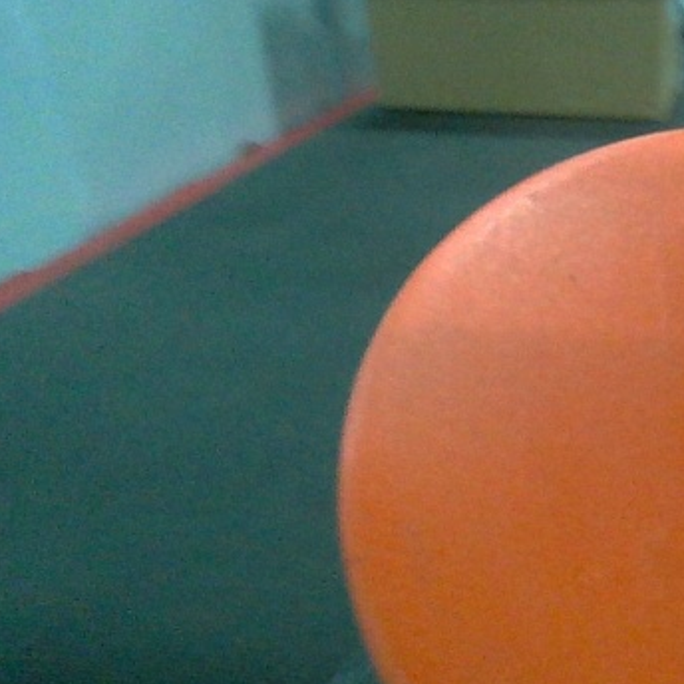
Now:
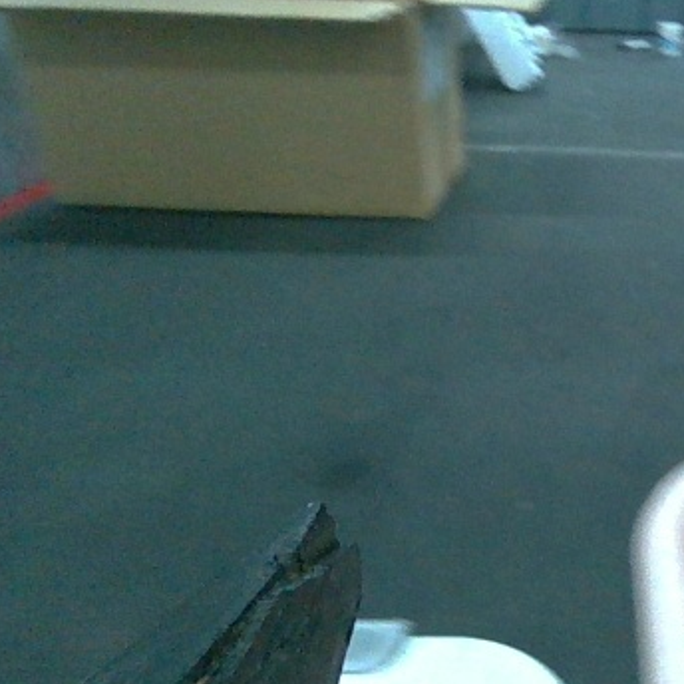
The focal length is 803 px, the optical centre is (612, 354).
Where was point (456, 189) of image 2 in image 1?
[678, 104]
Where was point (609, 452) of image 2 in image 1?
out of view
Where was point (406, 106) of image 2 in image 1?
[655, 25]
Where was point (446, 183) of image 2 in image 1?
[673, 96]
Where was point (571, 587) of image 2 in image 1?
out of view
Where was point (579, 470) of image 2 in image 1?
out of view
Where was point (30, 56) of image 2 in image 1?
out of view
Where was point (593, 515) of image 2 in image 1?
out of view
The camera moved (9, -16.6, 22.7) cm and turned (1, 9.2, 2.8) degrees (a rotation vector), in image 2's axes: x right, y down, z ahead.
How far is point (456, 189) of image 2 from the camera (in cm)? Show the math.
Same point in image 1: (678, 104)
Lens distortion: small
Without the rotation = (678, 104) rotated by (-1, -9.2, -2.8) degrees = (537, 119)
Disparity in x = 537 - 456 = 81 px
Pixels from centre = 537 - 612 = -75 px
Depth = (focal length * move right - pixels from centre * move ahead) / disparity = (803 * 9 - (-75) * 22.7) / 81 = (7227 - (-1702.5)) / 81 = 8929.5 / 81 = 110.2 cm
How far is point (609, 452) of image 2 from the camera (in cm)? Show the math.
Same point in image 1: out of view, so can't triangulate
Estimated depth: about 57.4 cm
